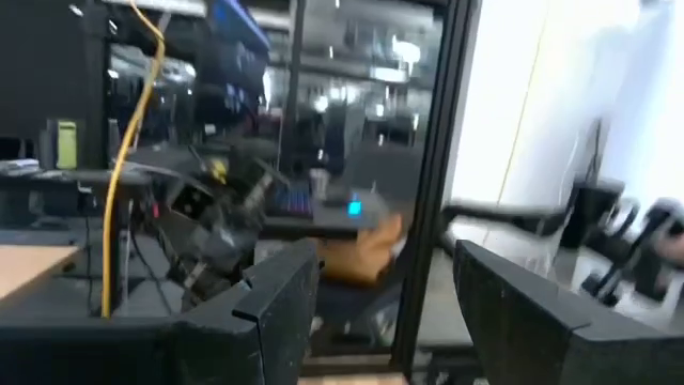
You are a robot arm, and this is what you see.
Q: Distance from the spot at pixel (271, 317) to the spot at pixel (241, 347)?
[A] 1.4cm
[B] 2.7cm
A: A
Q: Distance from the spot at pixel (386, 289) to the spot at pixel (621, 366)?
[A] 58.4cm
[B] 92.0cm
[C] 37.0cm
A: A
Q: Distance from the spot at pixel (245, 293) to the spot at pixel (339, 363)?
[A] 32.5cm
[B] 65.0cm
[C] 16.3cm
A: B
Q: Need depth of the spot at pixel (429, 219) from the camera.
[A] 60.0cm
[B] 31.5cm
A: A
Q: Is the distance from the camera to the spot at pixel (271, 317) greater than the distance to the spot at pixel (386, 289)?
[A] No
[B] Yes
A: A
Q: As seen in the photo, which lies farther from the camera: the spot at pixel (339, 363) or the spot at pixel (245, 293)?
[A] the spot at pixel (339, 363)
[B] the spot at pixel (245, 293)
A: A
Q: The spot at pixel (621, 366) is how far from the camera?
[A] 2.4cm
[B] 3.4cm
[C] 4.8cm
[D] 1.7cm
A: C
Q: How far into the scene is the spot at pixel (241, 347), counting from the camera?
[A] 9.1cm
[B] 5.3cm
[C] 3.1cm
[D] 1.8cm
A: B
